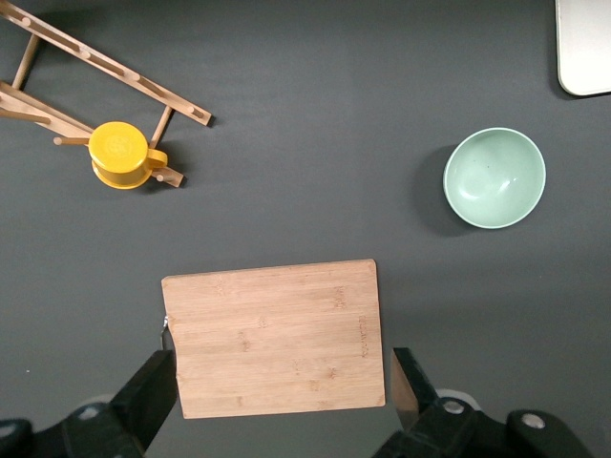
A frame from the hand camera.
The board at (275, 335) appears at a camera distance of 57.5cm.
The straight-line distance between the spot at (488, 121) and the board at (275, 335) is 45.1cm.
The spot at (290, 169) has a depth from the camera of 55.3cm.
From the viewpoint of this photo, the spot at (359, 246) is 56.5cm away.
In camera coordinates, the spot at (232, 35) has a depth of 53.0cm.
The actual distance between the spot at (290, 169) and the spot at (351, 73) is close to 16.3cm.
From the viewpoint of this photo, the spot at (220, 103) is 54.3cm away.
